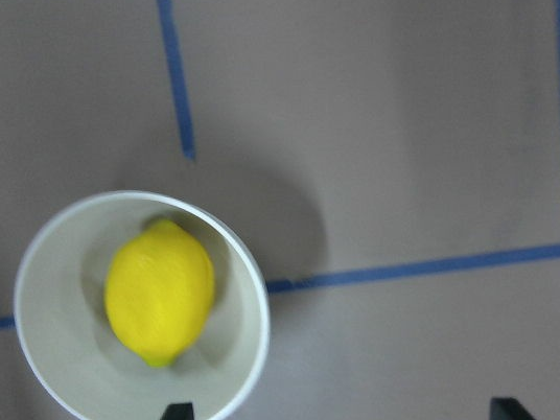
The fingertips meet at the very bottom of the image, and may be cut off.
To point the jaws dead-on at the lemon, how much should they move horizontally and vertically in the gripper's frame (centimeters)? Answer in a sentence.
10.2 centimetres left and 1.2 centimetres up should do it.
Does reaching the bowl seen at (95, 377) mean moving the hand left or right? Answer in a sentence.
That's left.
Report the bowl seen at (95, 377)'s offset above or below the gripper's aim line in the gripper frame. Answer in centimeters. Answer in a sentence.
The up/down offset of the bowl seen at (95, 377) from the tool axis, in the gripper's frame, is 5.4 centimetres down.
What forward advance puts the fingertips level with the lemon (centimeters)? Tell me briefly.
Roughly 14.8 centimetres.
